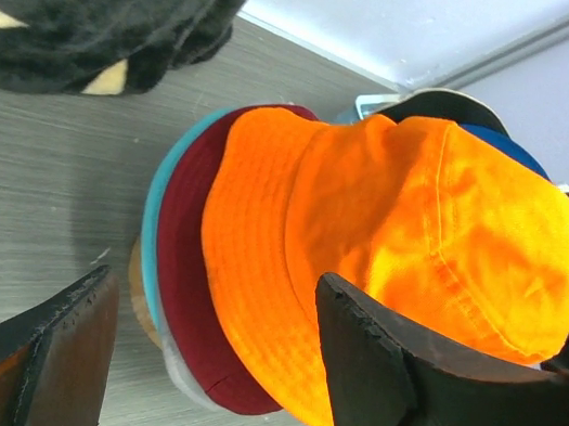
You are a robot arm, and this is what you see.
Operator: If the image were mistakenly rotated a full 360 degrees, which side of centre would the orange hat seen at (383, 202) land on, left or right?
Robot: right
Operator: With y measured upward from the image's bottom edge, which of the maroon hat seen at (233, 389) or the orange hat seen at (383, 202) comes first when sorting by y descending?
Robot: the orange hat
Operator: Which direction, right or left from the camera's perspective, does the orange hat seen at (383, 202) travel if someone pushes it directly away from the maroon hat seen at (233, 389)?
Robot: right
